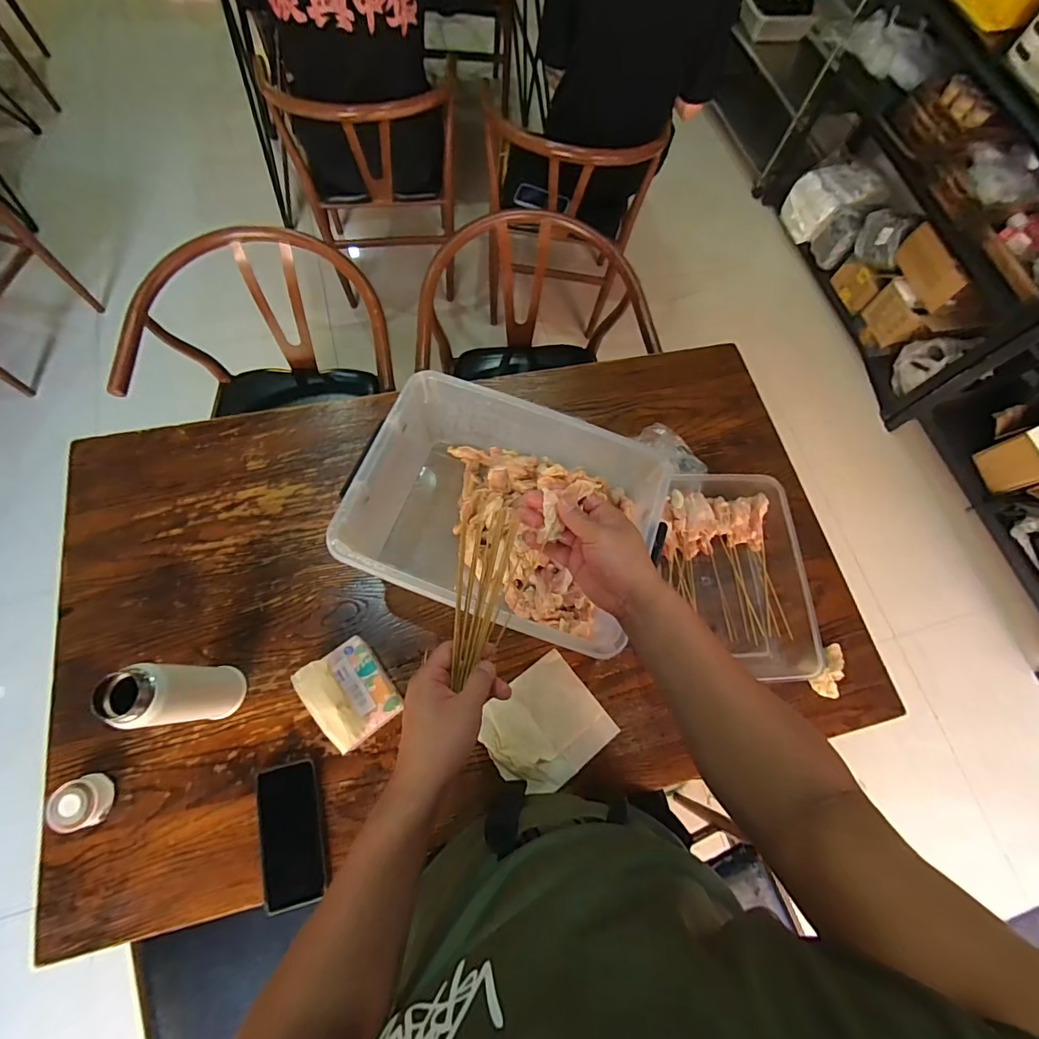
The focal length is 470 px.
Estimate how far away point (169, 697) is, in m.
0.528
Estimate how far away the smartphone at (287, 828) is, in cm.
59.4
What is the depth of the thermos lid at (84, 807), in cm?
57.8
